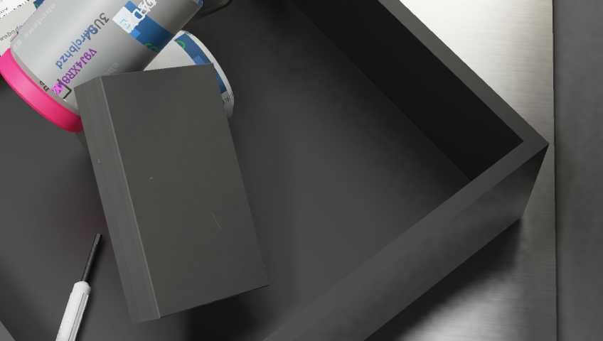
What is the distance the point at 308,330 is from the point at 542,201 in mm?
276

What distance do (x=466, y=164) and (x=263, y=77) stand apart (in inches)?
7.66

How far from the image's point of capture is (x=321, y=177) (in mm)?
1005

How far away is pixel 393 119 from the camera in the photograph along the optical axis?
1.031 meters

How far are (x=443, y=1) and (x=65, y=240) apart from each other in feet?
1.312

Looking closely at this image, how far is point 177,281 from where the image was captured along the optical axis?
0.851 m

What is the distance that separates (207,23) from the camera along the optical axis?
1.078 meters

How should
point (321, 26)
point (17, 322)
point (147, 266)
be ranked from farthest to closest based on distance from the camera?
1. point (321, 26)
2. point (17, 322)
3. point (147, 266)

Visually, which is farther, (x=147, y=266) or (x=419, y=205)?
(x=419, y=205)

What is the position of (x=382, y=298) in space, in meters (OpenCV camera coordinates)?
(0.060, 0.094, 0.887)

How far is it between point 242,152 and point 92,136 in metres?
0.186

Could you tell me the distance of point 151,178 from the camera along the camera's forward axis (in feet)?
2.802

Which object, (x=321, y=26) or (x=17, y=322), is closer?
(x=17, y=322)

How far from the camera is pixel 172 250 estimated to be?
0.854 m

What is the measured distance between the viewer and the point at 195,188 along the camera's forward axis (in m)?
0.879

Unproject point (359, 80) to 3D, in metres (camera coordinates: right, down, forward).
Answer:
(0.050, -0.078, 1.049)

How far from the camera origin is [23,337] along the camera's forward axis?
93.8 centimetres
